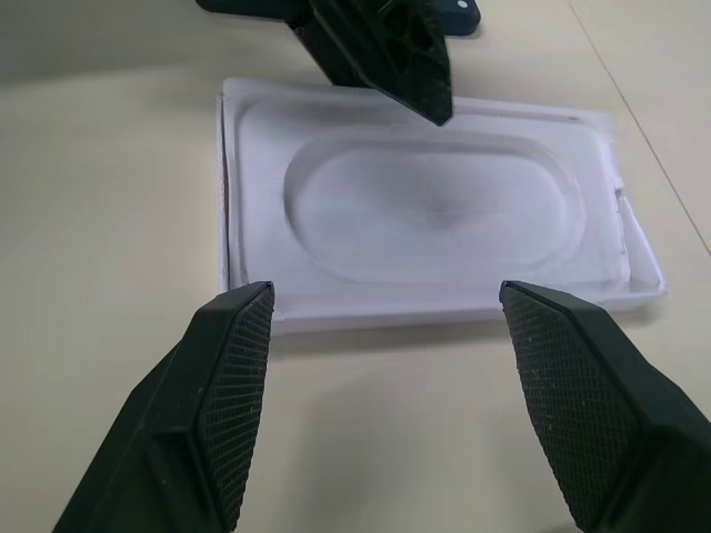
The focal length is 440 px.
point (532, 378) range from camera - 0.09 meters.
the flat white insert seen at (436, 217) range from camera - 0.17 meters.
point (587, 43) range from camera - 0.28 meters.
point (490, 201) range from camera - 0.18 meters.
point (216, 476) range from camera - 0.06 meters.
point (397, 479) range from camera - 0.13 meters.
